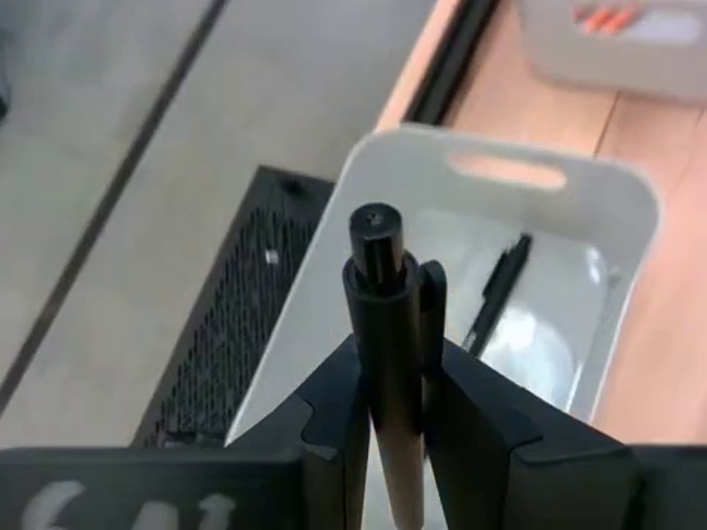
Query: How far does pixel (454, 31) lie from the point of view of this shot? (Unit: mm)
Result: It's 326 millimeters away.
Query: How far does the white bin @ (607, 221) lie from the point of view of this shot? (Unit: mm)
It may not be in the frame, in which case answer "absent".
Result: 233 millimeters from the camera.
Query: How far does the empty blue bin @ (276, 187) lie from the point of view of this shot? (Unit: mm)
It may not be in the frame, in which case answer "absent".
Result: absent
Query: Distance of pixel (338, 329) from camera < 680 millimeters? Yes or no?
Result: yes
